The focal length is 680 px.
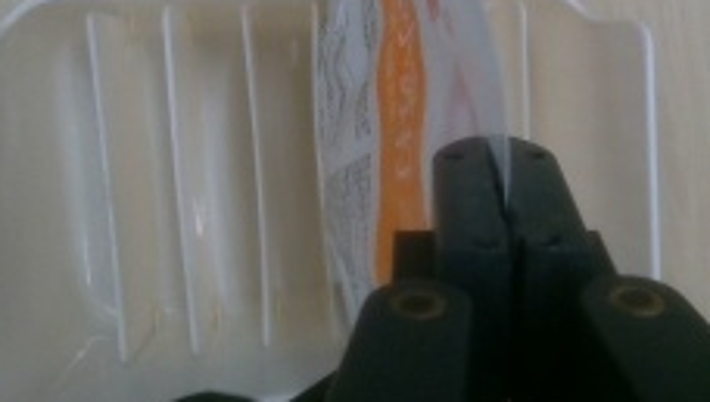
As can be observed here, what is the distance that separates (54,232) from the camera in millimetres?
298

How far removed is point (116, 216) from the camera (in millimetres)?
304

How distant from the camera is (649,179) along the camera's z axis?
0.240 meters

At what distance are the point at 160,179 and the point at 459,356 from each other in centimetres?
25.8

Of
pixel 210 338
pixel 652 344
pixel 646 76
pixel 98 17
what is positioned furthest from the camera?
pixel 210 338

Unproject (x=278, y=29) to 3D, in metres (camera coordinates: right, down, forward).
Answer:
(-0.033, -0.076, 0.299)

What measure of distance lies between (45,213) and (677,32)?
12.05 inches

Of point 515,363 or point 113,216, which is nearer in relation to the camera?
point 515,363

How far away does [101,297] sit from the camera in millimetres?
308

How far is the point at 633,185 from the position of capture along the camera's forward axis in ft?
0.823

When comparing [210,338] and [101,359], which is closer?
[101,359]

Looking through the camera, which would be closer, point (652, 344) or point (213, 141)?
point (652, 344)

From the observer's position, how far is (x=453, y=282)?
0.080 meters

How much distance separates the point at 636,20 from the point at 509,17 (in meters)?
0.079

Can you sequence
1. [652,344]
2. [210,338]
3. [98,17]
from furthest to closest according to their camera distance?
[210,338]
[98,17]
[652,344]

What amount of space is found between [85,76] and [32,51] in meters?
0.022

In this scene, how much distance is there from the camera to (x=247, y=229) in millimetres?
312

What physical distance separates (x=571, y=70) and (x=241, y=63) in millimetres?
145

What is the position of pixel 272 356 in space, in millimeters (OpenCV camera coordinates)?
(-34, 65, 296)

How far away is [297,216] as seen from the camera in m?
0.314

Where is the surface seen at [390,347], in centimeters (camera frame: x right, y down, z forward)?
(0.4, 1.4, 6.6)

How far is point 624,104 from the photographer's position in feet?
0.822
